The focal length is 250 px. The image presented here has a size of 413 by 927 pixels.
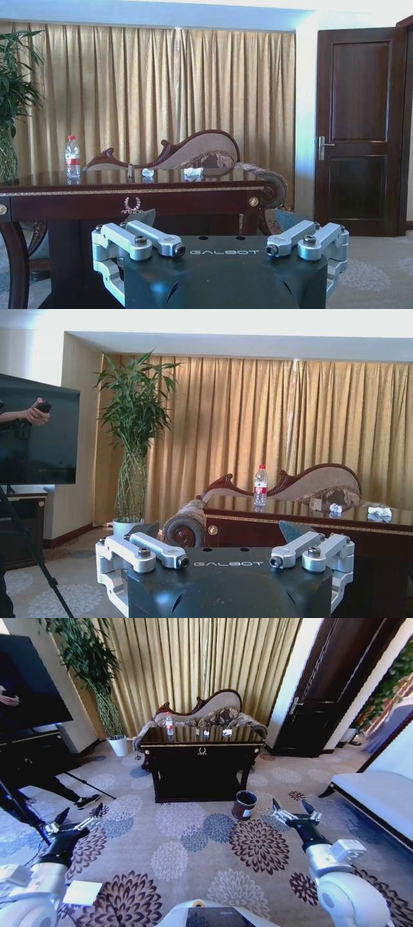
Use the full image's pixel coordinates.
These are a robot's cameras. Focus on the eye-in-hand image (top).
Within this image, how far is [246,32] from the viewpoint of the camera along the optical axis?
3.243 m

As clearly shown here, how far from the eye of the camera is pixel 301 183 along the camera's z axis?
112.22 inches

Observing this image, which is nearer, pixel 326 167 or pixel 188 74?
pixel 326 167

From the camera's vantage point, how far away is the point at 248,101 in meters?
3.299

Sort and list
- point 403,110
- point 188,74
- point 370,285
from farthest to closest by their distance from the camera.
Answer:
point 188,74, point 403,110, point 370,285

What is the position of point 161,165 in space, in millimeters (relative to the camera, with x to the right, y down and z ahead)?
(-443, 101, 2658)

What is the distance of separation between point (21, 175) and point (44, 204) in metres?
2.404

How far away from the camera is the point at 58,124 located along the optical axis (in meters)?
3.021

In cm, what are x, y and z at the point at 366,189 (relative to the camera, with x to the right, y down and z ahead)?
(156.3, 32.2, 240.7)

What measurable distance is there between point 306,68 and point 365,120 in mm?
805

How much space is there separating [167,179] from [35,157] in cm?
257.8

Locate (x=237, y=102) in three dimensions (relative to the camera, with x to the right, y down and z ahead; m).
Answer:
(0.439, -0.695, 3.278)

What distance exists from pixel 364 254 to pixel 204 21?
8.971 feet

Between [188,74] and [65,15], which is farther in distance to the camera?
[188,74]

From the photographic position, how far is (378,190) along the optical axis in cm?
239.2

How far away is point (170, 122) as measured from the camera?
10.415 feet

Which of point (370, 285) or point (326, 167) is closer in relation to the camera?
point (370, 285)

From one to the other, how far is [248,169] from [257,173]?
0.182 metres

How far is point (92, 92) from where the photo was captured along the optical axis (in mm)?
3046

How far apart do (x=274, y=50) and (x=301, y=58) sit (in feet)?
1.973

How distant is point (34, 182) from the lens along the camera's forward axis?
1.131m

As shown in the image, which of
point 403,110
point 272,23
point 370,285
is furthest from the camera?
point 272,23

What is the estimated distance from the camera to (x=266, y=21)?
9.026ft
